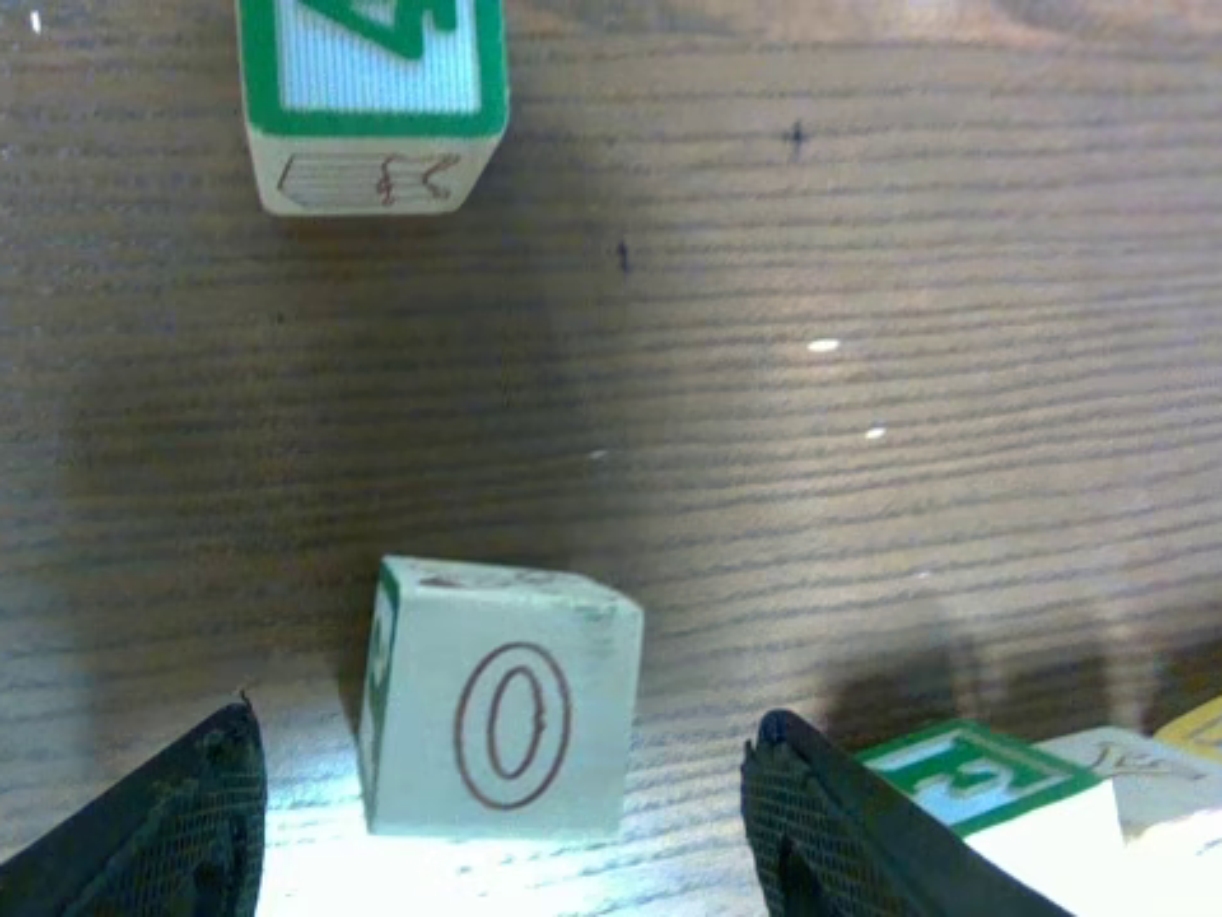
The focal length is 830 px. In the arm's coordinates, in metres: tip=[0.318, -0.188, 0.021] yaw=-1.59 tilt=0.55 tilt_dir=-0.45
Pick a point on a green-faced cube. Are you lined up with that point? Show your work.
Green-faced cube: at (375, 75)
Where the gripper would land: (496, 748)
Gap right in the image ~ -0.015 m
Gap up in the image ~ 0.077 m
Image right, in the arm's axes = (cos(yaw), sin(yaw)) = (cos(-1.59), sin(-1.59)) = (-0.019, -1.000)
Image up, in the arm's axes = (-sin(yaw), cos(yaw)) = (1.000, -0.019)
Move = gap right * image right + gap up * image up = -0.015 * (-0.019, -1.000) + 0.077 * (1.000, -0.019) = (0.077, 0.014) m
New position = tip + move = (0.318, -0.188) + (0.077, 0.014) = (0.395, -0.174) m
Distance to move = sqrt(0.077**2 + 0.014**2) = 0.078 m
Lined up (within 0.02 m)? 0.078 >= 0.02, so no
